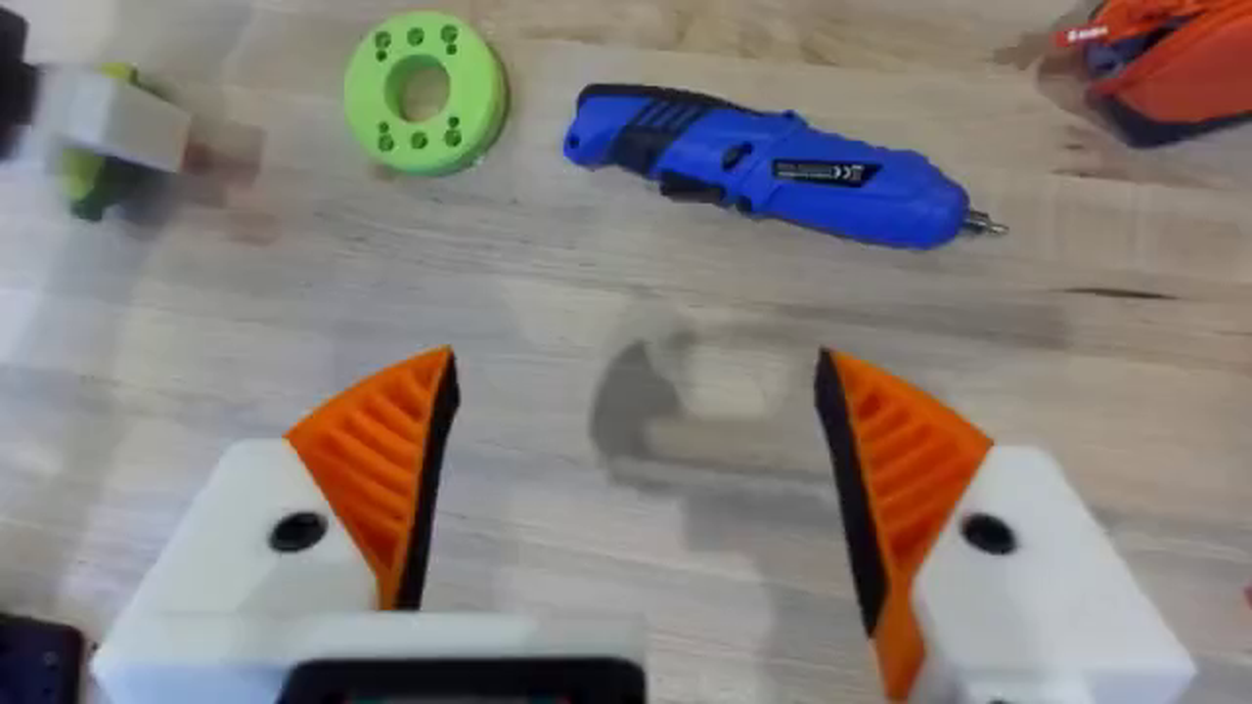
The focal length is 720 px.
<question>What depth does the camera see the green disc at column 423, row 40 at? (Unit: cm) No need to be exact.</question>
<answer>39</answer>
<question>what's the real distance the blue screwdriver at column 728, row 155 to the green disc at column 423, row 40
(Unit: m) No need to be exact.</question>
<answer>0.18</answer>
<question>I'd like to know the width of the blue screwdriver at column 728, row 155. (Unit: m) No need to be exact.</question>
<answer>0.05</answer>
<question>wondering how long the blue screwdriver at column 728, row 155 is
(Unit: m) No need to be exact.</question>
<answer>0.22</answer>
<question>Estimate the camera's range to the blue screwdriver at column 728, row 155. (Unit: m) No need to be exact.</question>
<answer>0.35</answer>
